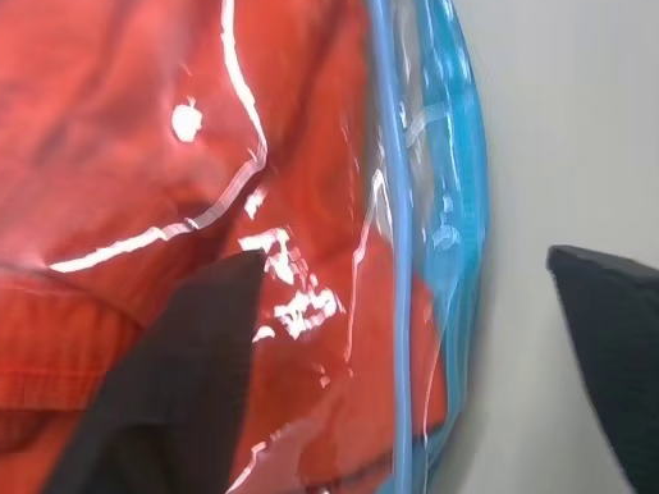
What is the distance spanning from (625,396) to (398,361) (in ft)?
0.154

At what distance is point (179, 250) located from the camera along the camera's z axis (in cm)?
11.2

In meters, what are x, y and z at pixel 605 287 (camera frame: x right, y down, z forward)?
(0.043, 0.006, 0.077)

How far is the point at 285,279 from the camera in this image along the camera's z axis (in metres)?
0.113

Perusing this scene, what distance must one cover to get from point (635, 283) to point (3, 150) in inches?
5.85

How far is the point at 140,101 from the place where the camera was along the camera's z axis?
0.391 ft

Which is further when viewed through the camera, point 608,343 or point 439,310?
point 439,310

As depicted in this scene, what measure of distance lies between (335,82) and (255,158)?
29 millimetres

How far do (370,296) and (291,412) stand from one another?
1.18 inches

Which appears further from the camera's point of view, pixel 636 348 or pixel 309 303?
pixel 309 303

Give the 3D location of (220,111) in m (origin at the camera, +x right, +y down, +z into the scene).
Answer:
(-0.026, -0.032, 0.120)

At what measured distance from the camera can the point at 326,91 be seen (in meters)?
0.126

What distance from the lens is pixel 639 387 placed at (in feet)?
0.233

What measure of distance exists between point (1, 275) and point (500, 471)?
0.392 feet

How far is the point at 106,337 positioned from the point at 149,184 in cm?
3.4

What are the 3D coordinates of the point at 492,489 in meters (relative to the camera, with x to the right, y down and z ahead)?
(0.037, 0.056, 0.115)

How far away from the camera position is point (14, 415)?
0.100 meters

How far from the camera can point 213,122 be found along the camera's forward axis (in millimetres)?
119

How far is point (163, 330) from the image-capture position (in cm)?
6.8

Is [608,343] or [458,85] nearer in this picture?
[608,343]

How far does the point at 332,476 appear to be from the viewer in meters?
0.106
